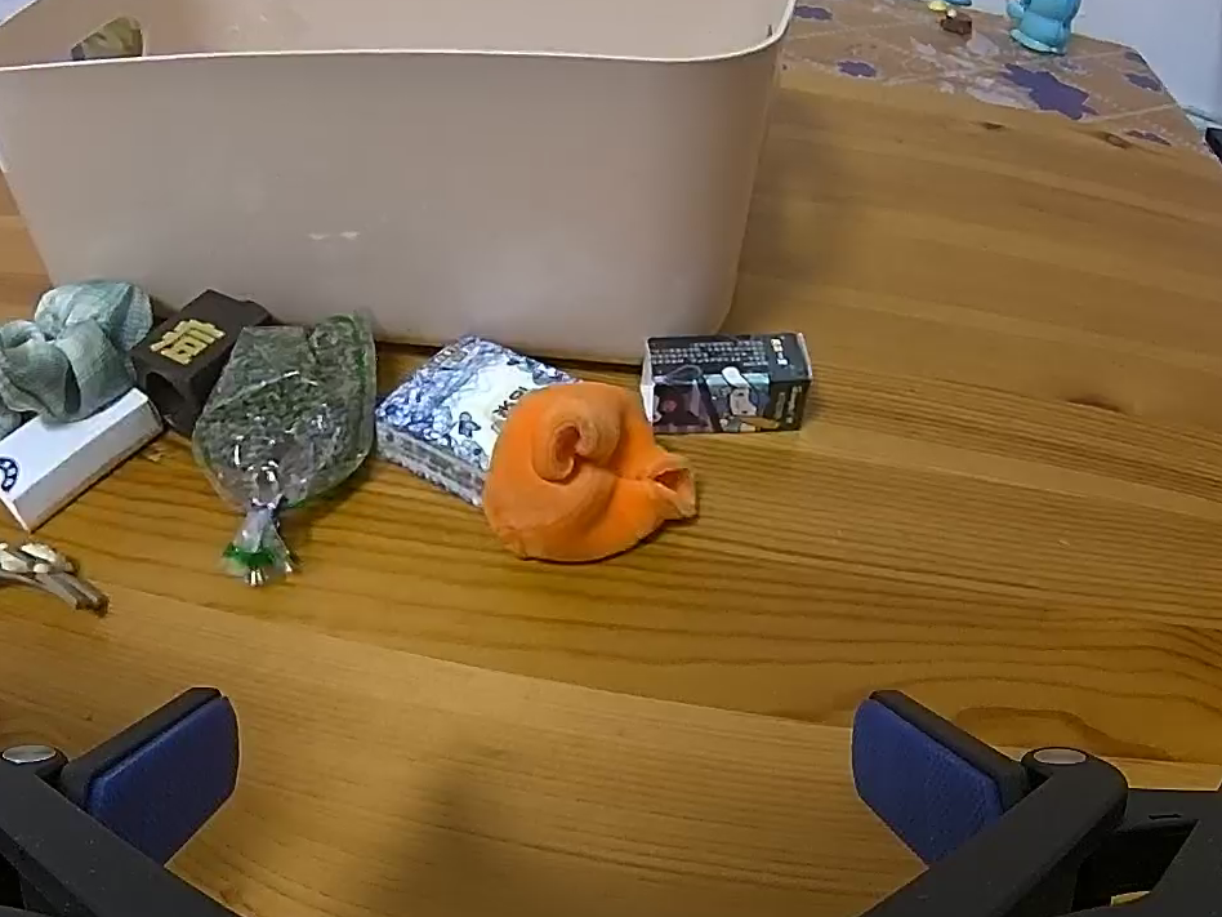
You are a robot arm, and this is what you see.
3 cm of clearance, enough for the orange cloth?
no

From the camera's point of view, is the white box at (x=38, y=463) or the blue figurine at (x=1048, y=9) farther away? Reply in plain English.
Of the blue figurine at (x=1048, y=9) and the white box at (x=38, y=463), the more remote from the camera is the blue figurine.

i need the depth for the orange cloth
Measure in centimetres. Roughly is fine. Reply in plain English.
The z-distance from the camera to the orange cloth is 25 cm.

